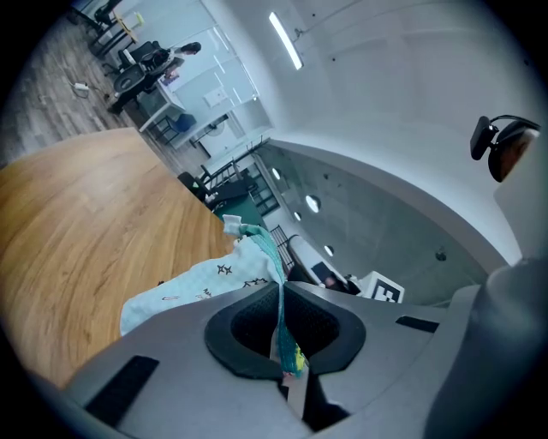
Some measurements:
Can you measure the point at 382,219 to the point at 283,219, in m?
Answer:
~5.245 metres
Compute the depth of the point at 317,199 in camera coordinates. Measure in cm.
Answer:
339.4 centimetres from the camera.
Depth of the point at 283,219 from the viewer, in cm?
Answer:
The camera is 749.1 centimetres from the point at 283,219.
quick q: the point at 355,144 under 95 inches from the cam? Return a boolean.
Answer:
true
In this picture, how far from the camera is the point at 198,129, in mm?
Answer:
I'd say 2352 millimetres.
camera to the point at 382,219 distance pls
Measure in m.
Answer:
The depth is 2.793 metres.
